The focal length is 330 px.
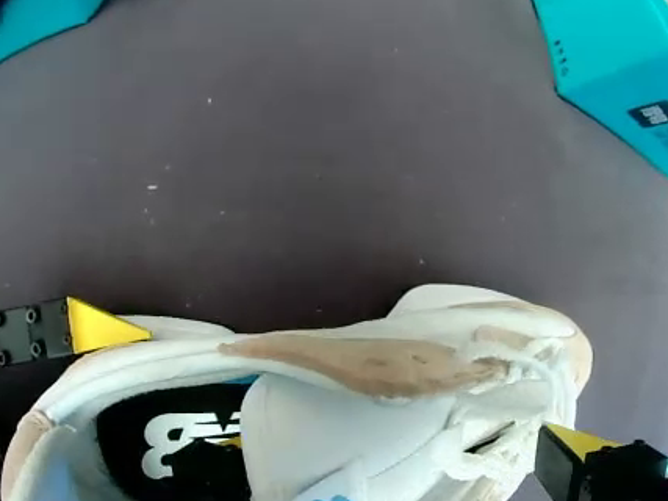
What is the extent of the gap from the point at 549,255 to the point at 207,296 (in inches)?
9.55

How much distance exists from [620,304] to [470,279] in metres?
0.226

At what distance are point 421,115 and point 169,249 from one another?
0.167m

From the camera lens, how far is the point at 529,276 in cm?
21.1

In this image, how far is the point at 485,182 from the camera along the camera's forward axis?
0.681ft

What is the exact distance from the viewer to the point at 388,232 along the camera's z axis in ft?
0.604

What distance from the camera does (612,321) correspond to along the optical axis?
245 mm

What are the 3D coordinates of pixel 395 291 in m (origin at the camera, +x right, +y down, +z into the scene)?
(0.034, 0.023, 0.182)

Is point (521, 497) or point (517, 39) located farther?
point (517, 39)

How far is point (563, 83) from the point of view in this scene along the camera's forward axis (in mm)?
236

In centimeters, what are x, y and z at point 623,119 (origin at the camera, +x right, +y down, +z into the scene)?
(30.1, -17.0, 24.2)

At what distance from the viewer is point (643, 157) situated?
30.4 centimetres

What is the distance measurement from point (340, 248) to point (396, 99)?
104 millimetres

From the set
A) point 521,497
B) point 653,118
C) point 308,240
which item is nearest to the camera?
point 308,240

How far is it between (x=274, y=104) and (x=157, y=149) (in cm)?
6.9

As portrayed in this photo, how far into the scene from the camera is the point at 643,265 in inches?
10.90

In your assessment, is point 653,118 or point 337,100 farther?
point 653,118

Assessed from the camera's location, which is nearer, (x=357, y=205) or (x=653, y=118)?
(x=357, y=205)

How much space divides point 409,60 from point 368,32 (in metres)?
0.036

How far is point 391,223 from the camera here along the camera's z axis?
18.6 cm

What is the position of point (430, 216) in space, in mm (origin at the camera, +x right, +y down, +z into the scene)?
(58, -21, 193)

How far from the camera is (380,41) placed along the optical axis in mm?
196

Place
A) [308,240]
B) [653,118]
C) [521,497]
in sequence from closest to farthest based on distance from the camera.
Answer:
1. [308,240]
2. [521,497]
3. [653,118]
